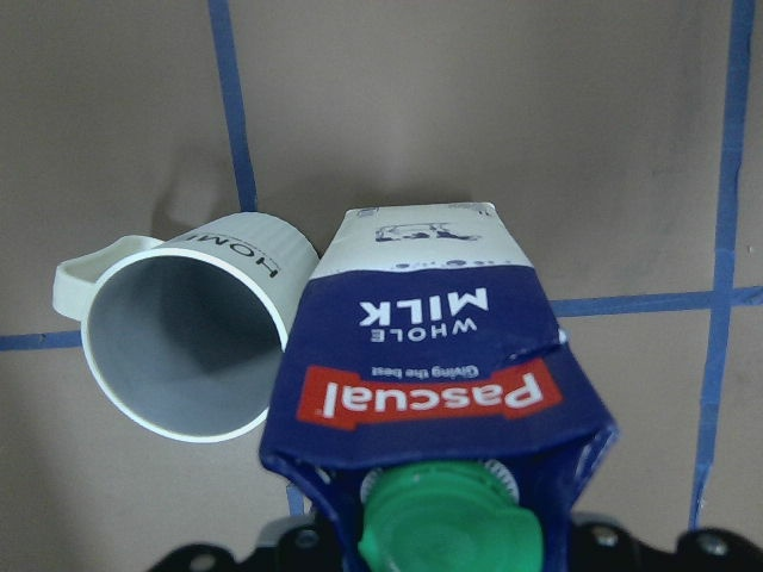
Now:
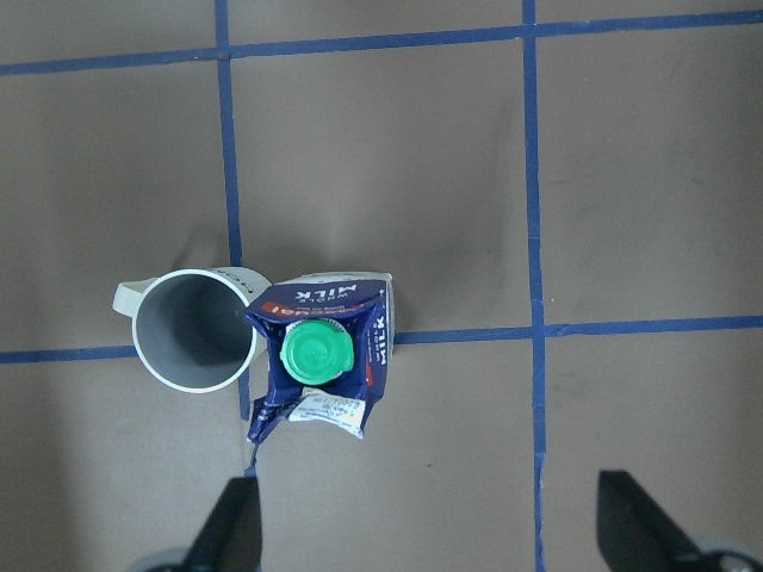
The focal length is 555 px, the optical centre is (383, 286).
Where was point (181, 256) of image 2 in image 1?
[164, 197]
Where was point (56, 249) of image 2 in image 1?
out of view
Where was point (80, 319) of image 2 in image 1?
[34, 294]
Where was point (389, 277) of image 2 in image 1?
[490, 222]
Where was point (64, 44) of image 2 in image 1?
out of view
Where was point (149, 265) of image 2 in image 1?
[116, 210]
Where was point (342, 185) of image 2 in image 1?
[411, 70]
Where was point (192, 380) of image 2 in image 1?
[193, 415]
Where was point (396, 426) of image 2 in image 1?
hidden
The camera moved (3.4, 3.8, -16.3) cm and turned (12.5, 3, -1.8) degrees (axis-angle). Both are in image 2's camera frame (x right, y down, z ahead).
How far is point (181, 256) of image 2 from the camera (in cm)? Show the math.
Same point in image 1: (164, 197)
Lens distortion: small
With the camera's turn undone = (164, 197) rotated by (-12.5, -3, 1.8) degrees = (134, 311)
Shift in y = 311 - 256 = 55 px
Pixels from centre = 311 - 286 = 25 px
Depth = (focal length * move down - pixels from centre * move ahead) / shift = (555 * 3.8 - 25 * (-16.3)) / 55 = (2109 - (-407.5)) / 55 = 2516.5 / 55 = 45.8 cm
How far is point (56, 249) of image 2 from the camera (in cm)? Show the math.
Same point in image 1: out of view, so can't triangulate
Estimated depth: about 46.0 cm
